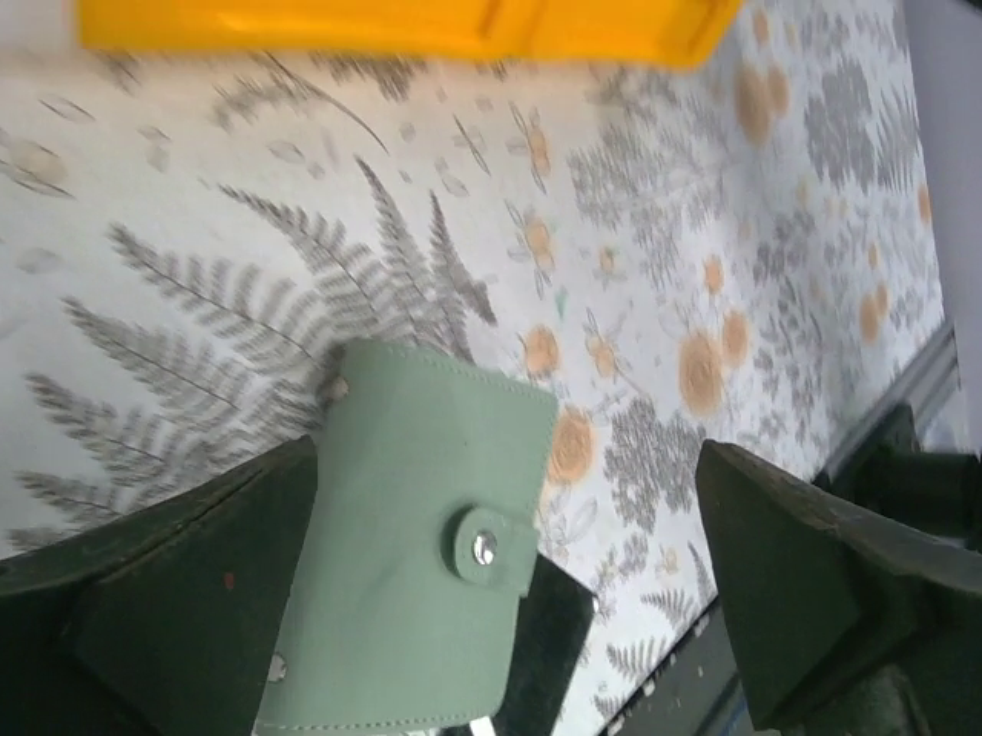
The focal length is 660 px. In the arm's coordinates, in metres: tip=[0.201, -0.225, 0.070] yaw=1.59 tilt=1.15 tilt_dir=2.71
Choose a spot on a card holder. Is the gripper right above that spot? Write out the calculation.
Card holder: at (392, 663)
Spot straight below the gripper: (384, 453)
Gap right in the image ≈ 0.004 m
Gap up in the image ≈ -0.058 m
Image right, in the arm's axes = (cos(yaw), sin(yaw)) = (cos(1.59), sin(1.59)) = (-0.019, 1.000)
Image up, in the arm's axes = (-sin(yaw), cos(yaw)) = (-1.000, -0.019)
Move = gap right × image right + gap up × image up = 0.004 × (-0.019, 1.000) + (-0.058) × (-1.000, -0.019) = (0.058, 0.005) m
Target = tip + move = (0.201, -0.225) + (0.058, 0.005) = (0.259, -0.220) m
Distance to move = √(0.058² + 0.005²) = 0.058 m
Lined up (within 0.02 m)? 0.058 ≥ 0.02, so no
